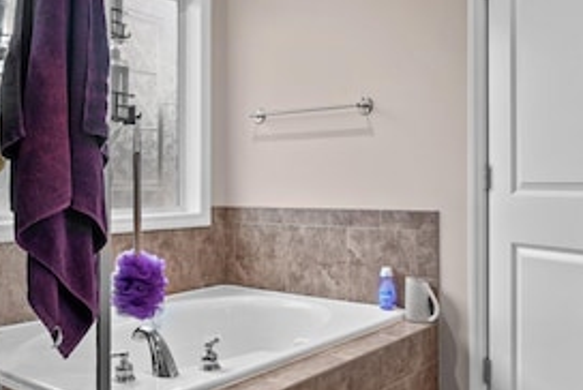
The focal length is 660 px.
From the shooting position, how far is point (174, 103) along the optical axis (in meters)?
3.21

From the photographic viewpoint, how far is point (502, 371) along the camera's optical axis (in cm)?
250

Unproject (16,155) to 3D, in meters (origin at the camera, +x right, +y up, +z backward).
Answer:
(-0.53, 0.08, -1.23)

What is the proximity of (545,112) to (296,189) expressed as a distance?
1.20m

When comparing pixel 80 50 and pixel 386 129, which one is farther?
pixel 386 129

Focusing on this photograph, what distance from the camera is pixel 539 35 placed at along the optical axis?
2.32 m

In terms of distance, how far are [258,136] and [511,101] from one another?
1255 mm

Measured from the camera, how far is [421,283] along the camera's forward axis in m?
2.66

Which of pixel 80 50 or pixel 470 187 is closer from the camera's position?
pixel 80 50

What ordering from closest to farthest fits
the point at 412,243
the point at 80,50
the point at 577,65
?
the point at 80,50 → the point at 577,65 → the point at 412,243

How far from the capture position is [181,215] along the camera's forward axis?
10.2ft

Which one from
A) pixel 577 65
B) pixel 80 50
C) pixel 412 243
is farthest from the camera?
pixel 412 243

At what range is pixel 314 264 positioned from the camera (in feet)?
10.0

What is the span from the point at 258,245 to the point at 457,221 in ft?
3.35

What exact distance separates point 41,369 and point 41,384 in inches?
1.5

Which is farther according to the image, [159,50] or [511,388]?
[159,50]

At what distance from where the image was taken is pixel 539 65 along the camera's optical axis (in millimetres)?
2320

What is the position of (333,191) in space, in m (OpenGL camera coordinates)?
(0.18, 0.02, -3.00)

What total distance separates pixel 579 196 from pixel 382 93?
936mm

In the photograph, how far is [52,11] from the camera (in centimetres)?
124

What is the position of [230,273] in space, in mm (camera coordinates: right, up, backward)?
(-318, -391, -3331)

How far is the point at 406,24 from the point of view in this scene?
108 inches

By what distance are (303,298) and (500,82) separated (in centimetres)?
127
